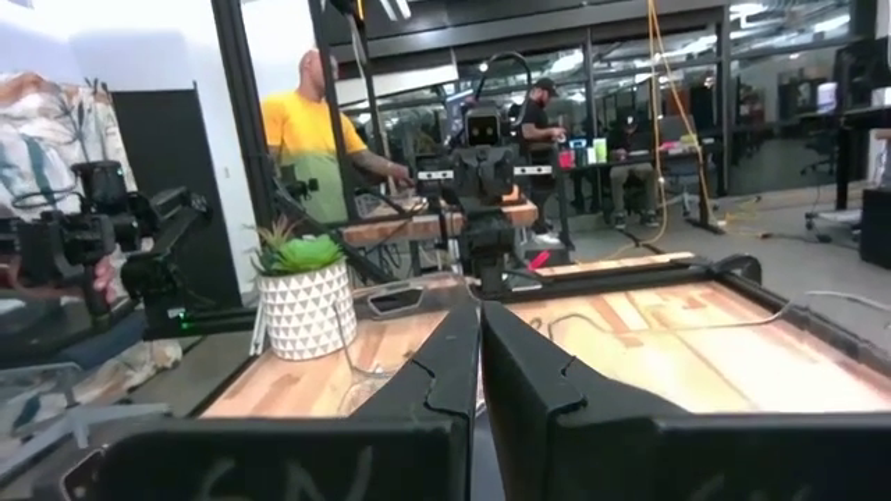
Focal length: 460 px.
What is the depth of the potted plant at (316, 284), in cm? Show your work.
Real size ≈ 12.4 cm
Endpoints: (260, 295), (348, 279)
Apparent size = √((348 - 260)² + (295 - 279)²) = 89 px
Distance from the camera = focal length × real size / apparent size = 460 × 12.4 / 89 = 64.1 cm
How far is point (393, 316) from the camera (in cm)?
76.7
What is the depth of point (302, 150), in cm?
201.1
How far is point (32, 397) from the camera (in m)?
2.063
